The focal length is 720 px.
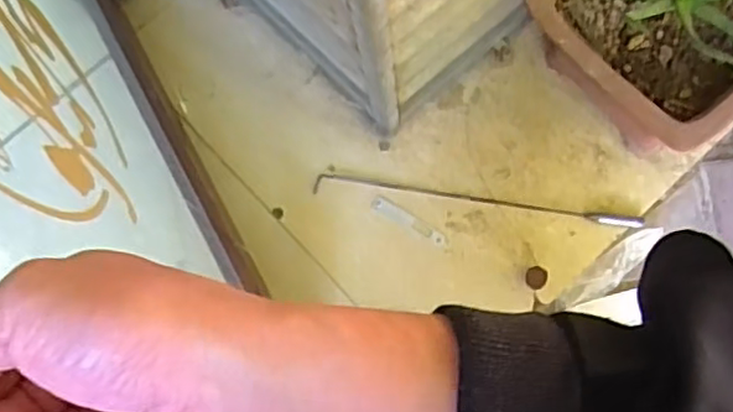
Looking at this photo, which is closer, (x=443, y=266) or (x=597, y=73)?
(x=597, y=73)

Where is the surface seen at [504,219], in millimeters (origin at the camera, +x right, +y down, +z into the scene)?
(233, 23, 1196)

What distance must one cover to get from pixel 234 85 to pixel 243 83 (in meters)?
0.016

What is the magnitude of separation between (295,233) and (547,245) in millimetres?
423

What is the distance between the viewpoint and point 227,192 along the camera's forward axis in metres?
1.259

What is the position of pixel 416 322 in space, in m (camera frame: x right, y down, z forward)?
(0.016, 0.037, 0.229)

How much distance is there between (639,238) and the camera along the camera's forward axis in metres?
1.338

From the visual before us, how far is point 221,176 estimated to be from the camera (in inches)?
50.09

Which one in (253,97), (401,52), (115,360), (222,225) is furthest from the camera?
(253,97)

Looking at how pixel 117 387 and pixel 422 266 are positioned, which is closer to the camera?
pixel 117 387

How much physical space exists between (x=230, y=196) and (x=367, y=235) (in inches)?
9.52

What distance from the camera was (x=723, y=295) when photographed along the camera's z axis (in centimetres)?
22.4

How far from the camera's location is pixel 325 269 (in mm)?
1214

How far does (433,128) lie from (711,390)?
42.37 inches

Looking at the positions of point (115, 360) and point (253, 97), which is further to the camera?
point (253, 97)

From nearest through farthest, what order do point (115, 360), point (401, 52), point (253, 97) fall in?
point (115, 360) → point (401, 52) → point (253, 97)

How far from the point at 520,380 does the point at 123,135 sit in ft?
3.596

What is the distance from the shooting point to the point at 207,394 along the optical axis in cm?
21.7

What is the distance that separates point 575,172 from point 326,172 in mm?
422

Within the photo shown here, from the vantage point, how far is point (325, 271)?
3.985 ft

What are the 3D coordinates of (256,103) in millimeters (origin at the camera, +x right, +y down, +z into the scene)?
(-188, -178, 1318)

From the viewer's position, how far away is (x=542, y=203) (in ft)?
3.937

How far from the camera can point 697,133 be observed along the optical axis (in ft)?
3.212
